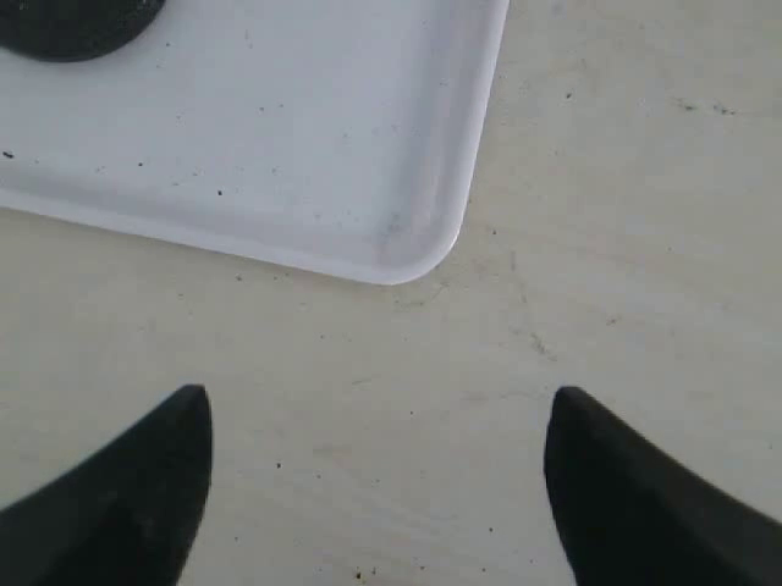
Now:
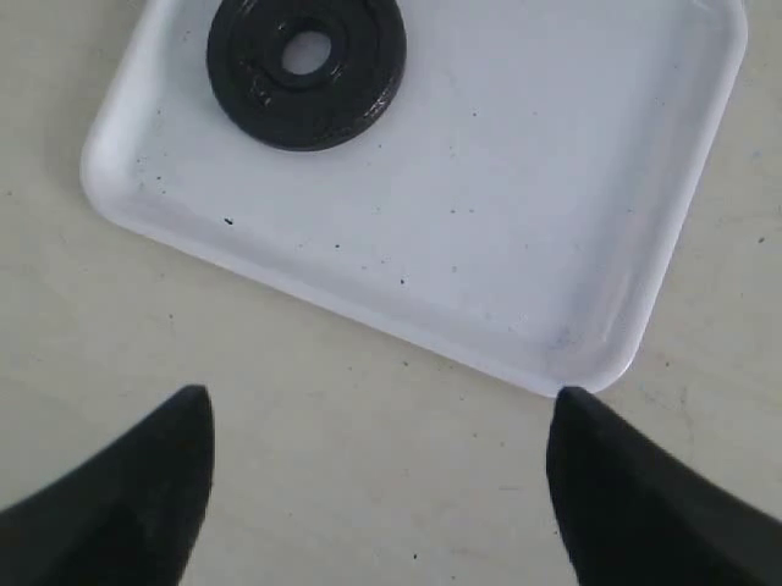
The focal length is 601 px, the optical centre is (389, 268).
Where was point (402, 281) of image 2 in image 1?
[220, 192]
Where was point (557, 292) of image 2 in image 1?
[381, 179]
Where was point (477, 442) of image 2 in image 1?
[323, 343]
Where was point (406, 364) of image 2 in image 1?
[239, 279]
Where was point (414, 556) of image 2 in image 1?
[278, 465]
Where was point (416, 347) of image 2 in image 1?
[246, 260]
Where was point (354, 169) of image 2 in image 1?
[143, 75]
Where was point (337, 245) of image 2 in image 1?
[140, 164]
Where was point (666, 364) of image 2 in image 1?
[493, 233]
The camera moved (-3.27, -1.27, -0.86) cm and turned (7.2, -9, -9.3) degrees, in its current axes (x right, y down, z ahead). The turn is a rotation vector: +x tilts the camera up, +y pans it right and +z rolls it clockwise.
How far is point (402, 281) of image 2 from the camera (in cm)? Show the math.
Match in image 1: (220, 192)
Lens distortion: small
Without the rotation = (220, 192) rotated by (-7.2, 9, 9.3) degrees = (327, 251)
Disparity in x = 327 − 402 = -75 px
Pixels from centre = 327 − 389 = -62 px
Depth = (focal length × move right − pixels from centre × move ahead) ÷ disparity = (601 × (-3.27) − (-62) × (-0.86)) ÷ (-75) = (-1965.27 − 53.32) ÷ (-75) = -2018.59 ÷ (-75) = 26.9 cm
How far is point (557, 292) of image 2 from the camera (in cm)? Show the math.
Match in image 1: (381, 179)
Lens distortion: small
Without the rotation = (381, 179) rotated by (-7.2, 9, 9.3) degrees = (484, 262)
Disparity in x = 484 − 557 = -73 px
Pixels from centre = 484 − 389 = 95 px
Depth = (focal length × move right − pixels from centre × move ahead) ÷ disparity = (601 × (-3.27) − 95 × (-0.86)) ÷ (-73) = (-1965.27 − (-81.7)) ÷ (-73) = -1883.57 ÷ (-73) = 25.8 cm
